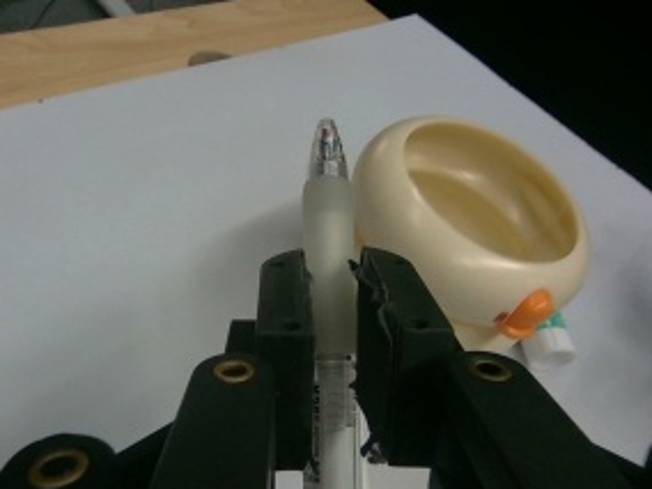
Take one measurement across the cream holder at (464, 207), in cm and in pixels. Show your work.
Actual size ≈ 9.5 cm
Edge pixels: (381, 133), (556, 308)
Size in pixels = √((556 - 381)² + (308 - 133)²) = 247 px
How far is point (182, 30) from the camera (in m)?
0.415
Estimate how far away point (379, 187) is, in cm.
18.8
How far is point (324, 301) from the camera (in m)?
0.091
